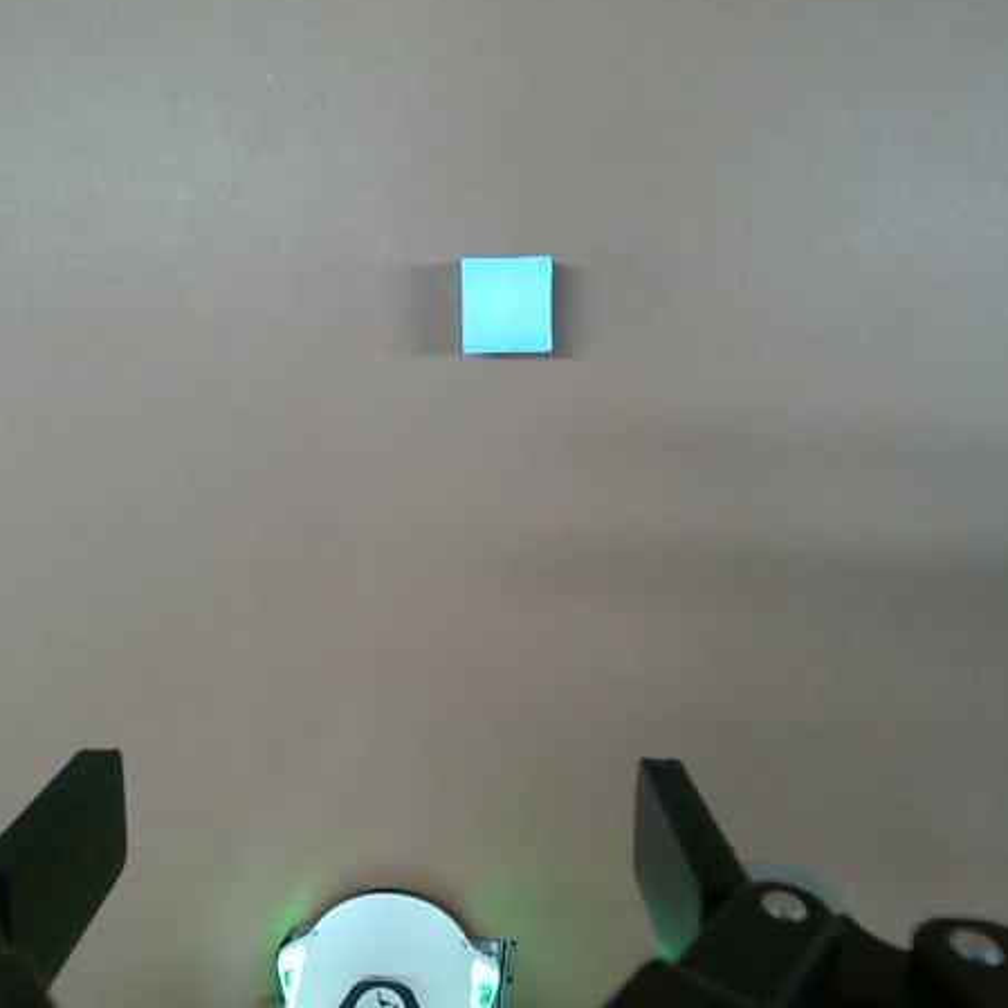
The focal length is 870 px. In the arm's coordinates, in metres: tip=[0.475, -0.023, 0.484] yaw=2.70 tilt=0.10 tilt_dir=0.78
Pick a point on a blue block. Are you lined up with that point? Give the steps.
Blue block: at (506, 306)
Going straight down, the gripper lands at: (444, 444)
Error right in the image ~ 0.043 m
Error up in the image ~ 0.099 m
Image right, in the arm's axes = (cos(yaw), sin(yaw)) = (cos(2.70), sin(2.70)) = (-0.904, 0.427)
Image up, in the arm's axes = (-sin(yaw), cos(yaw)) = (-0.427, -0.904)
Move = error right * image right + error up * image up = 0.043 * (-0.904, 0.427) + 0.099 * (-0.427, -0.904) = (-0.081, -0.071) m
Goal = tip + move = (0.475, -0.023) + (-0.081, -0.071) = (0.394, -0.094) m
Length of the move = sqrt((-0.081)**2 + (-0.071)**2) = 0.108 m
Lined up (within 0.02 m)? 0.108 >= 0.02, so no
